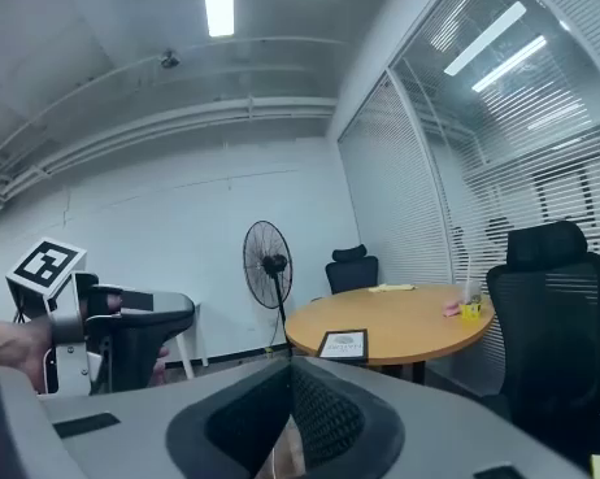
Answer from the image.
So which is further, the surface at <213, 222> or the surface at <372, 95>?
The surface at <213, 222>
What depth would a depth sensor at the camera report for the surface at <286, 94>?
2.31 metres
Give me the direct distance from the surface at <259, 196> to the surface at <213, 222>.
0.61 metres
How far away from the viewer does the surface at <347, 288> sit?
1.82 metres
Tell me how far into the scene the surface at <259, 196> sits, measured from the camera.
2.30 metres
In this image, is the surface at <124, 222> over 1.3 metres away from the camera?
Yes
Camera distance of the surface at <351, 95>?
1.82 metres
